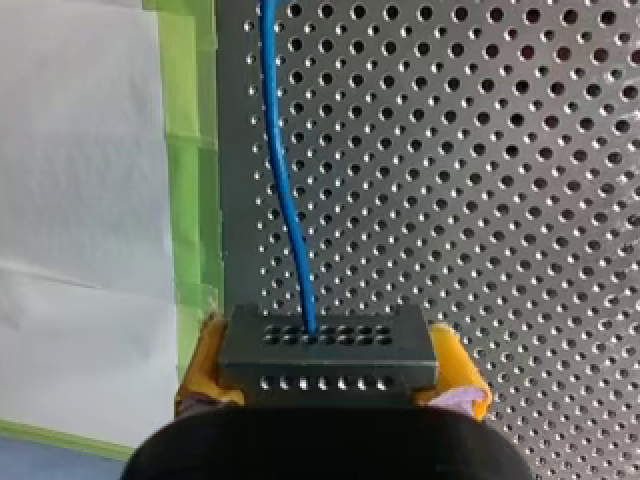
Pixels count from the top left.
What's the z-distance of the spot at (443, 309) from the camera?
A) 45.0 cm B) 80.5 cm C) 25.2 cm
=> A
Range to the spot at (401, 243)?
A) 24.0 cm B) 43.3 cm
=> B
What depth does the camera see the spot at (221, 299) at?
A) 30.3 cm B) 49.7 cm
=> B
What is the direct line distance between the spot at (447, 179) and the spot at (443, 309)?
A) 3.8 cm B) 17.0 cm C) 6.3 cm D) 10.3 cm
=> D
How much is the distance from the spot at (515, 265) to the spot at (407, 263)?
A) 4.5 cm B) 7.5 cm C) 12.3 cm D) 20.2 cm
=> B
